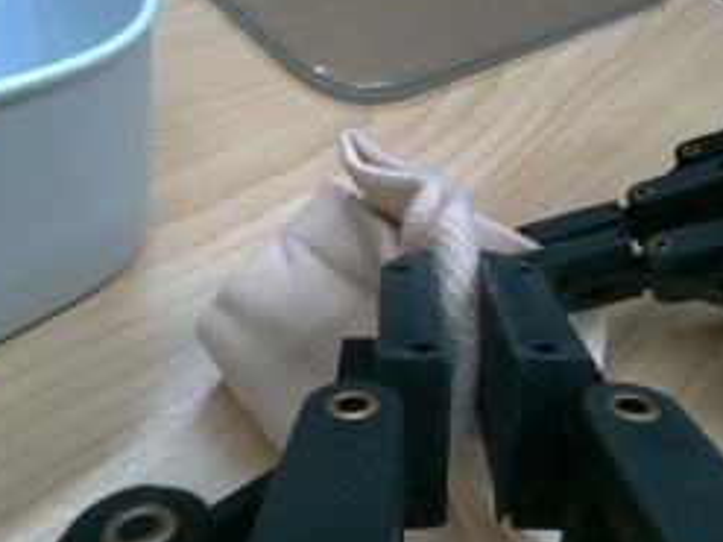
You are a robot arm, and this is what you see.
far object the spot at pixel (x=247, y=443) vs the spot at pixel (x=431, y=1): The spot at pixel (x=431, y=1)
depth reading for the spot at pixel (x=469, y=109): 11 inches
the spot at pixel (x=106, y=235) depth (from camera): 6 inches
sensor-to-spot at pixel (x=174, y=402) distance: 6 inches
distance between the spot at pixel (x=469, y=109) and the spot at pixel (x=106, y=235): 7 inches
measured depth of the spot at pixel (x=4, y=353): 6 inches
the spot at pixel (x=463, y=417) camera range: 4 inches
